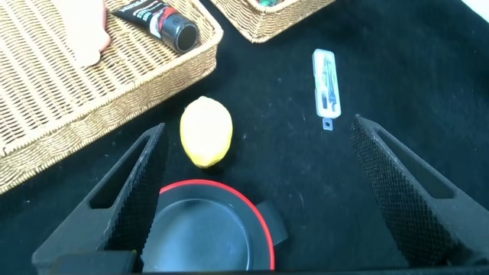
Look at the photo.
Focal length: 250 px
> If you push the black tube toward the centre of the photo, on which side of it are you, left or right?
left
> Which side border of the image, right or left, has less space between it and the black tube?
left
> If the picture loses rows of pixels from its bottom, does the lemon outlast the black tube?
no
